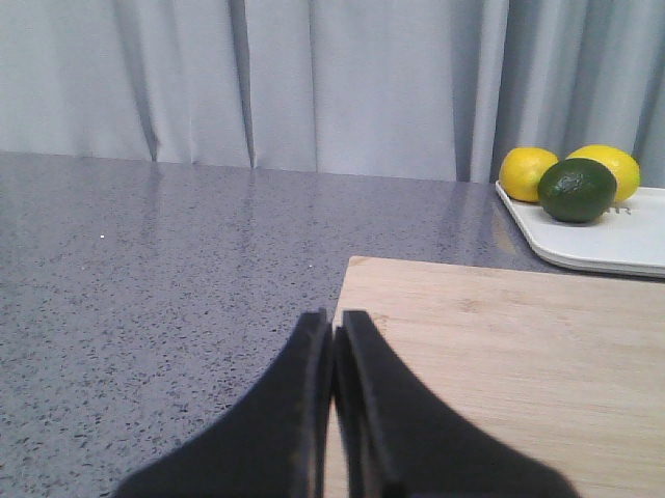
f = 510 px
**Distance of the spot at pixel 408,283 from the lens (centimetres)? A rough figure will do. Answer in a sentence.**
The image puts the spot at pixel 408,283 at a depth of 34 centimetres.

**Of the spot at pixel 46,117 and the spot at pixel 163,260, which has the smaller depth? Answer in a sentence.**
For the spot at pixel 46,117 versus the spot at pixel 163,260, closer to the camera is the spot at pixel 163,260.

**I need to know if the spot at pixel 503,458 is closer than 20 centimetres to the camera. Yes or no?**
Yes.

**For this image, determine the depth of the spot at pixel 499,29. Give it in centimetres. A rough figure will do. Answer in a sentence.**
The spot at pixel 499,29 has a depth from the camera of 62 centimetres.

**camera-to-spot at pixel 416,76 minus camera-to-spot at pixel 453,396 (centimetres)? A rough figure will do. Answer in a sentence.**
The extra depth of the spot at pixel 416,76 over the spot at pixel 453,396 is 41 centimetres.

